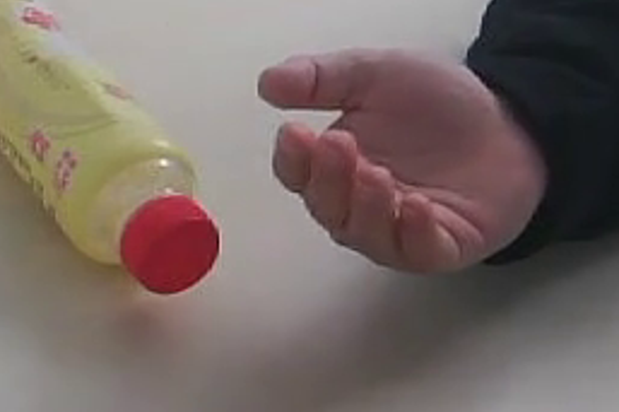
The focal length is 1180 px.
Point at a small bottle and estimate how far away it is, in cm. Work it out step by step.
Position in the image: (87, 148)
Edges: (32, 187), (129, 97)
Size in pixels = √((129 - 32)² + (187 - 97)²) = 132 px
Physical size ≈ 5.9 cm
Depth = focal length × physical size / size in pixels = 1180 × 5.9 / 132 = 52.7 cm
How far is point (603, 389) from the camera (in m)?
0.528
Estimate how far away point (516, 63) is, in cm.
53.4
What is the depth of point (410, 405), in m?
0.498
